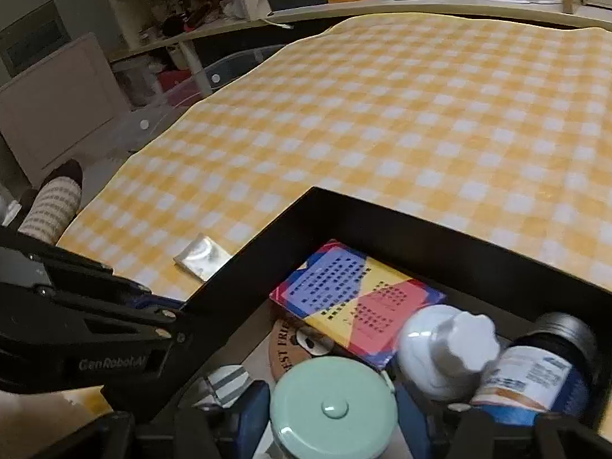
If this photo were rotated 90 degrees counterclockwise, would the colourful card pack be above or below the white knob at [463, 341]?
a) above
b) below
b
If the image were flipped so that left becomes right, which side of the colourful card pack would the white knob be on, right or left?
a) right
b) left
b
